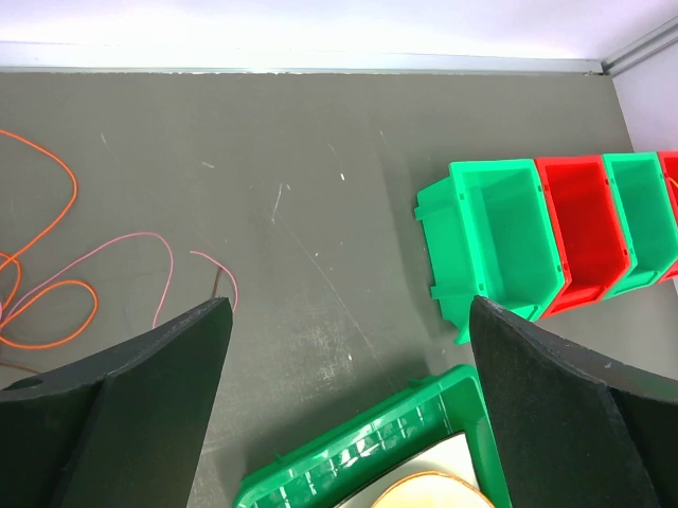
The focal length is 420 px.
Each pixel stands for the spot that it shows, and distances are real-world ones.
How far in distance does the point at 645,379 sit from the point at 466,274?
341 millimetres

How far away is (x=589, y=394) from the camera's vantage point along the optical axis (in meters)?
0.074

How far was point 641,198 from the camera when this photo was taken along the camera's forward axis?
572 millimetres

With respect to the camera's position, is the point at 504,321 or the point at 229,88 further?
the point at 229,88

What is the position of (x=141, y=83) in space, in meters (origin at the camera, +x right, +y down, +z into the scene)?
(-0.184, -0.155, 0.371)

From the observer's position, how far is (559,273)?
1.434 feet

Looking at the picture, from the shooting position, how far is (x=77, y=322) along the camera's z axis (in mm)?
320

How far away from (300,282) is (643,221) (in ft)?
1.638

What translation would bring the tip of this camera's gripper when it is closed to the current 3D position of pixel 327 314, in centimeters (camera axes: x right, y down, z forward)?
(-1.7, 4.0, 25.7)

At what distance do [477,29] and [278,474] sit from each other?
1.759 feet

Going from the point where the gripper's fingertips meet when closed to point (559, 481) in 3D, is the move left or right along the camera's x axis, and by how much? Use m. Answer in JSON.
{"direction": "right", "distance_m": 0.044}

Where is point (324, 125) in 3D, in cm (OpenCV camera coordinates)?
(-2.1, -13.8, 44.2)

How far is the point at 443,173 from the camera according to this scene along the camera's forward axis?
498 millimetres

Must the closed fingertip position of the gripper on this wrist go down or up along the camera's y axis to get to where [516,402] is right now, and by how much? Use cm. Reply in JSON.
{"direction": "down", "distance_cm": 1.9}

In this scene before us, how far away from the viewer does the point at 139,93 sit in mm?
368

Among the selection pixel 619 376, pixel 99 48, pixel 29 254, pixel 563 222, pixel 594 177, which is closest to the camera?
pixel 619 376

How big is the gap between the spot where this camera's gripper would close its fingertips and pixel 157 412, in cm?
7.2

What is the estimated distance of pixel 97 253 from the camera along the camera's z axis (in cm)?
33.3

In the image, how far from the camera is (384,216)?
45.2cm

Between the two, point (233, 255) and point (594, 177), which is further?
point (594, 177)

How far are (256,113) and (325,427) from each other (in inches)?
12.26

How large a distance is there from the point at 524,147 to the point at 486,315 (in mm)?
511

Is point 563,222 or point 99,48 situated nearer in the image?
point 99,48

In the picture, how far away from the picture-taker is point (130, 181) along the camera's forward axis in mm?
353

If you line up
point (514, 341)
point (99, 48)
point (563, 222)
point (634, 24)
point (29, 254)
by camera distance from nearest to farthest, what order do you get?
point (514, 341)
point (29, 254)
point (99, 48)
point (563, 222)
point (634, 24)

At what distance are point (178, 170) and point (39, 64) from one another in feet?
0.456

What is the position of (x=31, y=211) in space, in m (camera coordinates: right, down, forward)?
(-0.245, -0.034, 0.320)
